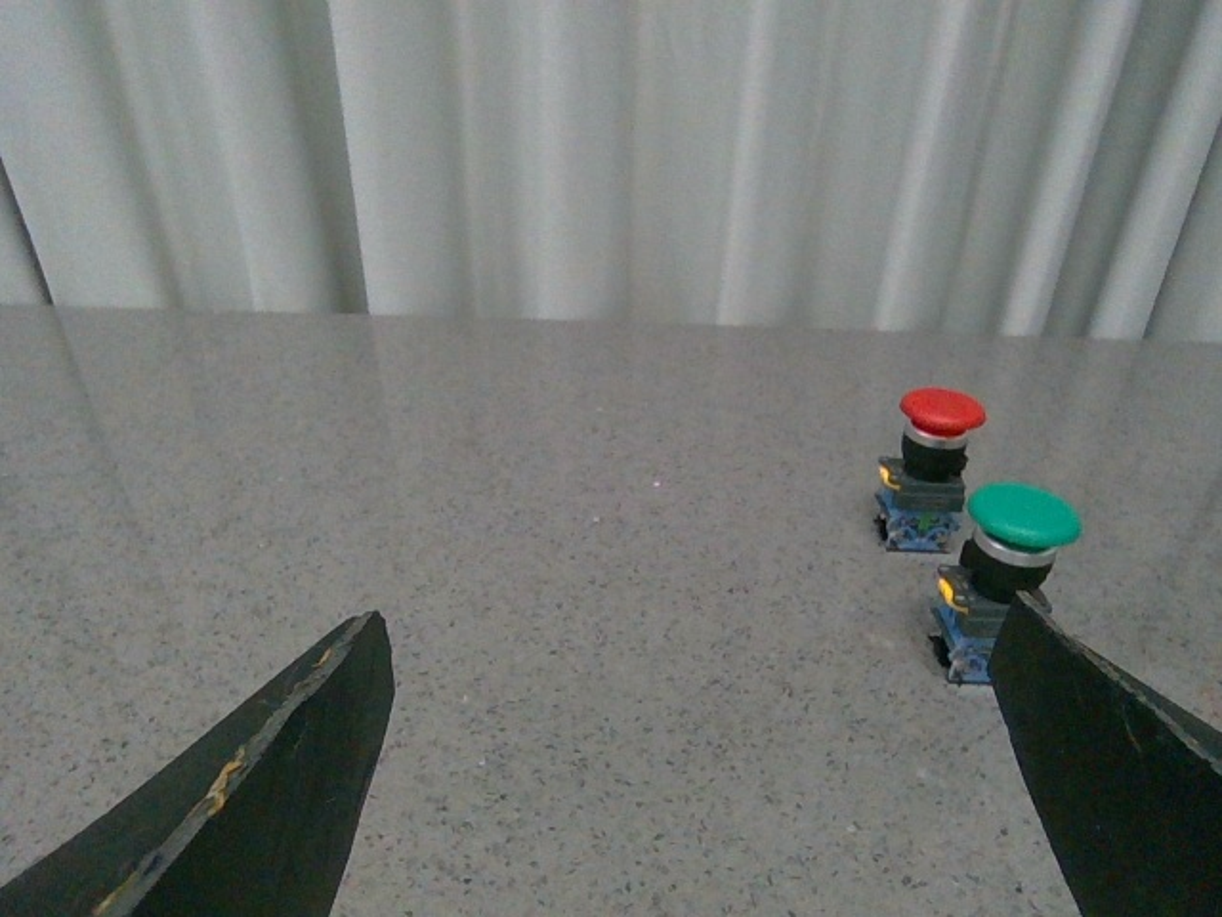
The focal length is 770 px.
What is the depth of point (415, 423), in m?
0.51
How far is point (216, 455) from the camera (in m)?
0.46
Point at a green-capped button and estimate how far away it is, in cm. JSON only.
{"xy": [1024, 516], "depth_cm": 27.1}
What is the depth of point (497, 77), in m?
0.61
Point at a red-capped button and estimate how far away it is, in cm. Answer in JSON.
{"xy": [940, 411], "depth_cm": 34.9}
